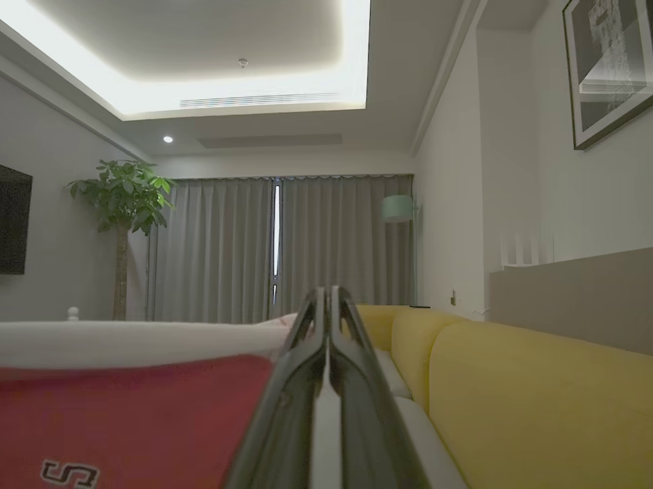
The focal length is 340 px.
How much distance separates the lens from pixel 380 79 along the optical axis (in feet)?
8.26

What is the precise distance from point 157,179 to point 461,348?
2.99 meters

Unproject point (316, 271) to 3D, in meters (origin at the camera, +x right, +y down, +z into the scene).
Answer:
(-0.104, 0.286, 3.524)

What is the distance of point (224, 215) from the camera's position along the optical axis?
371.8 centimetres

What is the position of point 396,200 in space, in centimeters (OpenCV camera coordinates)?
(61.9, -38.2, 299.8)

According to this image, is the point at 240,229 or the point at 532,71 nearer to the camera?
the point at 532,71

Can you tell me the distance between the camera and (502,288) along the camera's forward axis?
141.4 cm

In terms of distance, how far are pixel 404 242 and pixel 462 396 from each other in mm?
2650

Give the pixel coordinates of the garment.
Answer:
(80,407)

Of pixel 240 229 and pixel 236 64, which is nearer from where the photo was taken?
pixel 236 64

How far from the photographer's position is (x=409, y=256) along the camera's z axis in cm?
346.7

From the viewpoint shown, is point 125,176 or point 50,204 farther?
point 125,176

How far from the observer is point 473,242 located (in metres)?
1.73

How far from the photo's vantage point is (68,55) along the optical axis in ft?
7.74

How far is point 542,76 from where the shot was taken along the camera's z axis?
1.62m

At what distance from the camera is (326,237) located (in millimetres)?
3574

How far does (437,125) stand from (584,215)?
152.3 centimetres

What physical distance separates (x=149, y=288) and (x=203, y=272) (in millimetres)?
622
